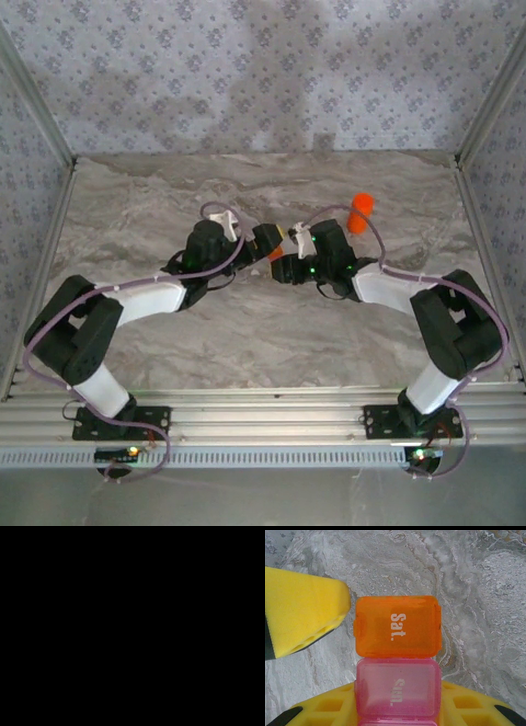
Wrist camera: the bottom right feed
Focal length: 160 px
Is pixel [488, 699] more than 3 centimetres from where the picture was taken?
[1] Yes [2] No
[1]
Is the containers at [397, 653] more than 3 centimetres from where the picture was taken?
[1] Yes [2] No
[1]
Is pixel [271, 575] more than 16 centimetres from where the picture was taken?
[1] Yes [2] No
[2]
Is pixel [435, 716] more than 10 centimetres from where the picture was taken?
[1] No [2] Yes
[1]
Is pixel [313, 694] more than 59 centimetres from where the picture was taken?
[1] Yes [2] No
[2]
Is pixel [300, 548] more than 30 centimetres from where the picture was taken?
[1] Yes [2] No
[1]
